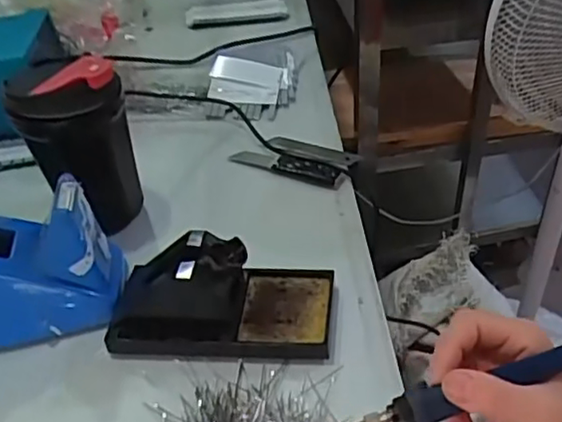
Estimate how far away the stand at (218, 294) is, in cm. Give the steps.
Endpoints: (121, 294), (332, 300)
Actual span ≈ 15.4 cm
Span in the image = √((332 - 121)² + (300 - 294)²) = 211 px
Focal length ≈ 630 px
Distance = focal length · actual span / span in the image = 630 · 15.4 / 211 = 46.0 cm
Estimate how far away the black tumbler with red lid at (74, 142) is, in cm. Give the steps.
Endpoints: (77, 59), (111, 235)
Actual span ≈ 14.9 cm
Span in the image = √((111 - 77)² + (235 - 59)²) = 179 px
Distance = focal length · actual span / span in the image = 630 · 14.9 / 179 = 52.4 cm
